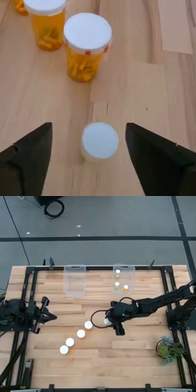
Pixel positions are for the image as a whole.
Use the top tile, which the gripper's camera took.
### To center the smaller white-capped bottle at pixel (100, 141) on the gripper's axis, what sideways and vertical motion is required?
0.008 m to the right, then 0.018 m down.

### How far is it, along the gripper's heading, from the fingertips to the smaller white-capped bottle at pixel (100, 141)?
Roughly 0.013 m.

